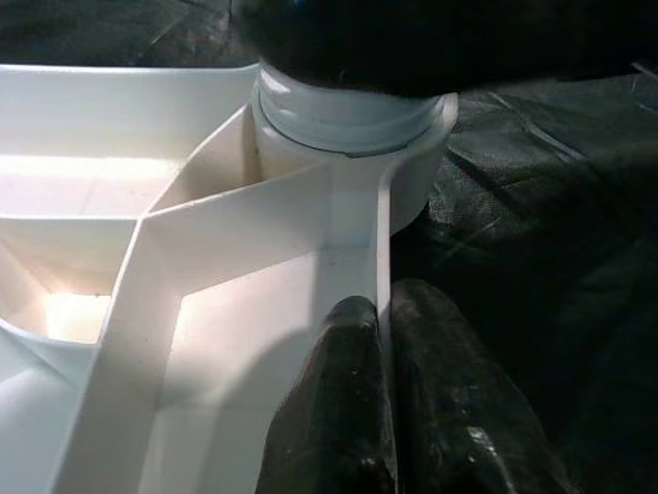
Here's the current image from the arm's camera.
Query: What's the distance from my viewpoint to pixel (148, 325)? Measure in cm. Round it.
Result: Roughly 12 cm.
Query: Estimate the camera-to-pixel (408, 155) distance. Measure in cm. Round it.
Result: 12 cm.
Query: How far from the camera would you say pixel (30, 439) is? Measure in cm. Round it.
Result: Around 12 cm.
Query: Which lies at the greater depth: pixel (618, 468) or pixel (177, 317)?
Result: Pixel (177, 317), I'd say.
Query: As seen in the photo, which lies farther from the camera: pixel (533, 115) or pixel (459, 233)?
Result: I'd go with pixel (533, 115).
